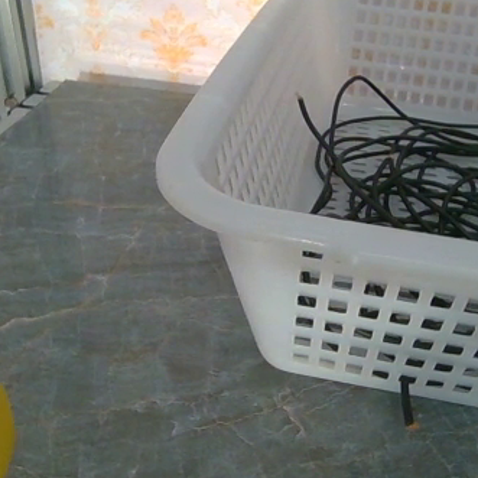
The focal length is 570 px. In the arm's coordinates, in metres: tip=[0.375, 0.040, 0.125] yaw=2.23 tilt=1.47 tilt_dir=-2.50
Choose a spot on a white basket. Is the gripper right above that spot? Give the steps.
White basket: pixel (348, 302)
Where the gripper would land: below the picture
Error right in the picture ~ 0.026 m
Error up in the picture ~ 0.079 m
Picture right, in the arm's axes = (cos(yaw), sin(yaw)) = (cos(2.23), sin(2.23)) = (-0.612, 0.790)
Picture up, in the arm's axes = (-sin(yaw), cos(yaw)) = (-0.790, -0.612)
Move = error right * picture right + error up * picture up = 0.026 * (-0.612, 0.790) + 0.079 * (-0.790, -0.612) = (-0.078, -0.028) m
Target = tip + move = (0.375, 0.040) + (-0.078, -0.028) = (0.297, 0.012) m
Length of the move = sqrt((-0.078)**2 + (-0.028)**2) = 0.083 m
Lined up (within 0.02 m)? 0.083 >= 0.02, so no
